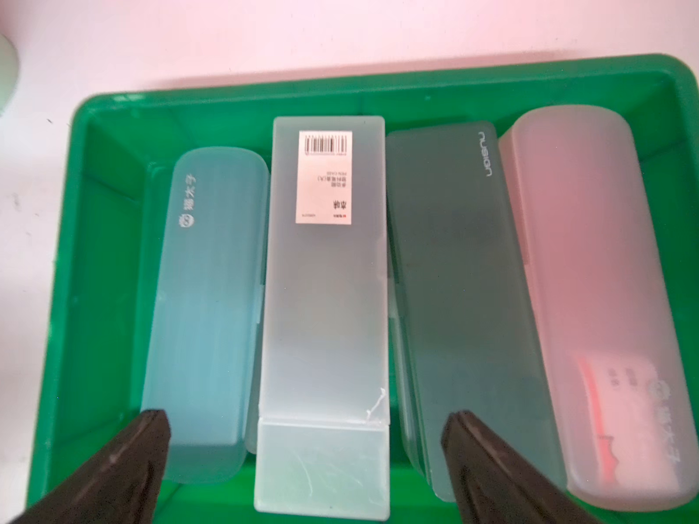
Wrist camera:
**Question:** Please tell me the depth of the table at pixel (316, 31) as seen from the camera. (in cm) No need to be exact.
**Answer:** 26 centimeters

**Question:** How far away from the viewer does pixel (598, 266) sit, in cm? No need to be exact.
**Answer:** 19 centimeters

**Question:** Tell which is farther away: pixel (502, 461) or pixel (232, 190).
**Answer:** Pixel (232, 190)

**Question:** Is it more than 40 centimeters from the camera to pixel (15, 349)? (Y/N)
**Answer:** N

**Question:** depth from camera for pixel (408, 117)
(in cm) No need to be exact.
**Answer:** 20 centimeters

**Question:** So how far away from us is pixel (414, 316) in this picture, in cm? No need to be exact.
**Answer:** 18 centimeters

